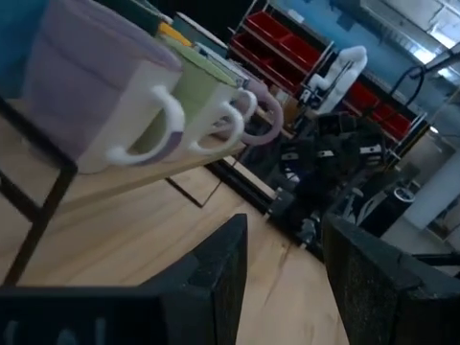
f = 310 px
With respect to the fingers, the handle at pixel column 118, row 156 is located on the left.
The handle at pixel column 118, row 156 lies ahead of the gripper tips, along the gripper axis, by 10.9 cm.
